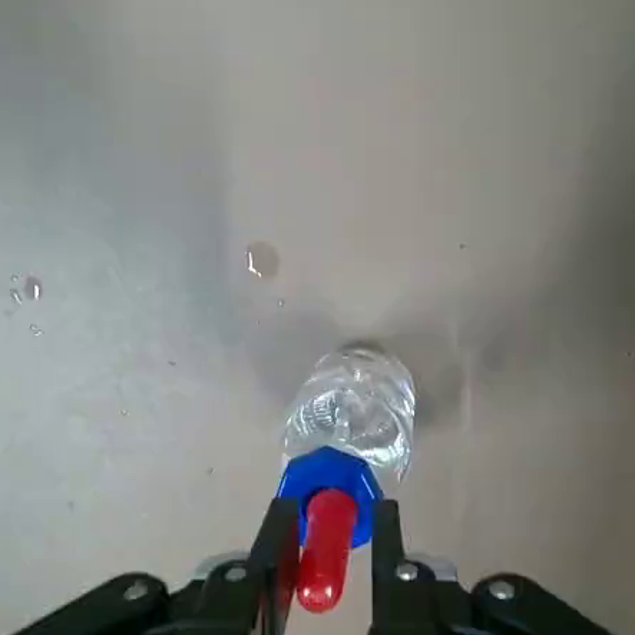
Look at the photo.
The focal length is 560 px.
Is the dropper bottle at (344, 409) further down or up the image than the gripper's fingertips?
In the image, the dropper bottle at (344, 409) appears further up.
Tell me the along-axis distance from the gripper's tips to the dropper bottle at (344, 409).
Still 6.1 cm.
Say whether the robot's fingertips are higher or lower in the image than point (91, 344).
The robot's fingertips are lower in the image.
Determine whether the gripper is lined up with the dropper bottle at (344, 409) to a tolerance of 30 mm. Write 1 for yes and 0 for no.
1
